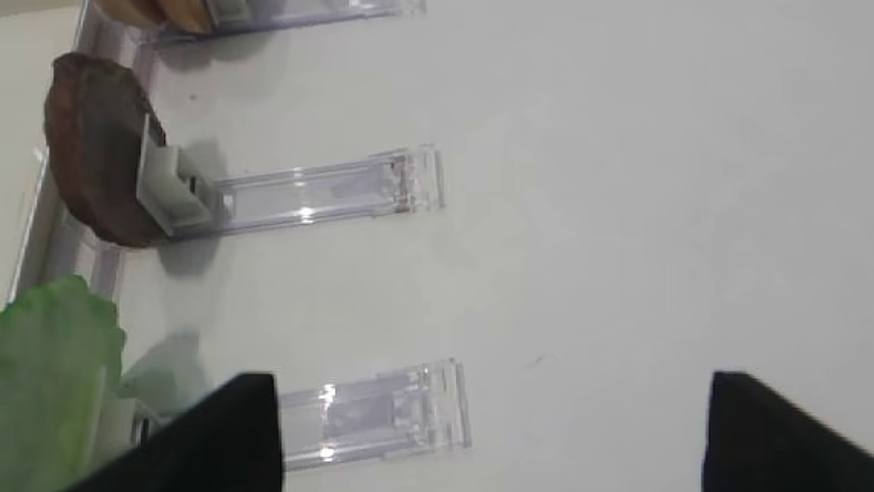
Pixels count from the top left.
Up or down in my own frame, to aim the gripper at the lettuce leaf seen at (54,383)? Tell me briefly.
Go down.
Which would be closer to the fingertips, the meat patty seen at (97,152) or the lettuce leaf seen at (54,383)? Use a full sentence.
Comparing the meat patty seen at (97,152) with the lettuce leaf seen at (54,383), the fingertips are nearer to the lettuce leaf.
